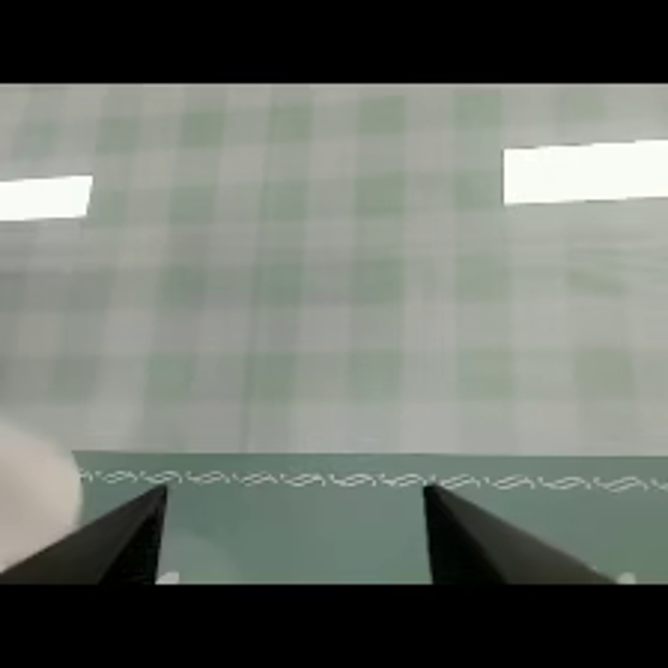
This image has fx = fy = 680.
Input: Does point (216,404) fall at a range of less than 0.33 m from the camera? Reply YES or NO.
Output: NO.
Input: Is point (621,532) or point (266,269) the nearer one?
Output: point (621,532)
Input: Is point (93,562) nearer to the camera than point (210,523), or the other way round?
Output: point (93,562)
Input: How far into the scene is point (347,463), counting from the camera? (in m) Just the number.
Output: 0.479
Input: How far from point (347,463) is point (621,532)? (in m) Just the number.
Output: 0.179
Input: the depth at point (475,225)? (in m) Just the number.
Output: 0.529
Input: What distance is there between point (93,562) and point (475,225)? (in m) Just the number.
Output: 0.456
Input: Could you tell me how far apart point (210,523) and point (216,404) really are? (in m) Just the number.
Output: 0.088
